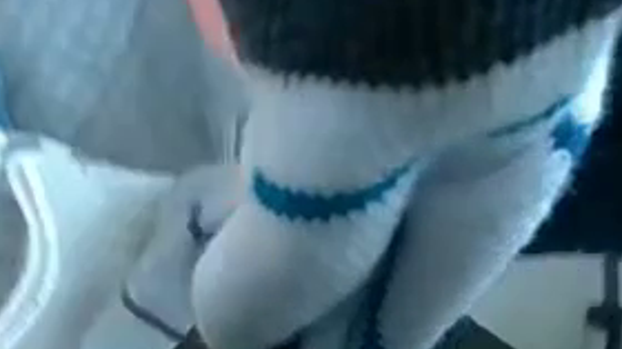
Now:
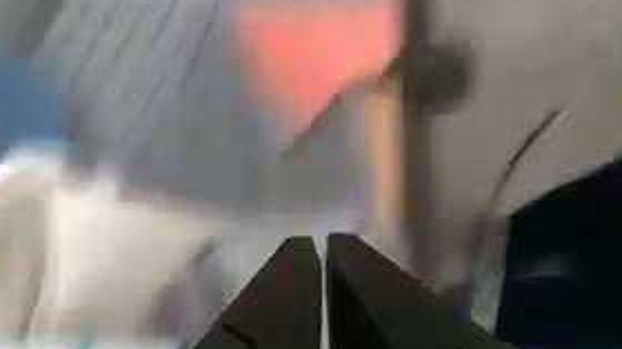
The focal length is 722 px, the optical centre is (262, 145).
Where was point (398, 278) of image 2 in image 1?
on the gripper
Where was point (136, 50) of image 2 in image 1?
[72, 13]
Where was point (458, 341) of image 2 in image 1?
on the gripper
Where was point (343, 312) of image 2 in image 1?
on the gripper
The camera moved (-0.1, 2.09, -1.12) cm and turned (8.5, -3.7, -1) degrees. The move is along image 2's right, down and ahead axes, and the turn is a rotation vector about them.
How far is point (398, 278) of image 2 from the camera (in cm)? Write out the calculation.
Same point in image 1: it moves with the camera, so can't triangulate
Estimated depth ~ 8.8 cm
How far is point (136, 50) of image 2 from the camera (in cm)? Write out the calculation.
Same point in image 1: (72, 13)
Lens distortion: small
Without the rotation = (72, 13) rotated by (-8.5, 3.7, 1) degrees = (125, 120)
Parallax in y = 120 - 50 = 70 px
Pixels from centre = 120 - 145 = -25 px
Depth = (focal length * move down - pixels from centre * move ahead) / parallax = (722 * 2.09 - (-25) * (-1.12)) / 70 = (1508.98 - 28) / 70 = 1480.98 / 70 = 21.2 cm
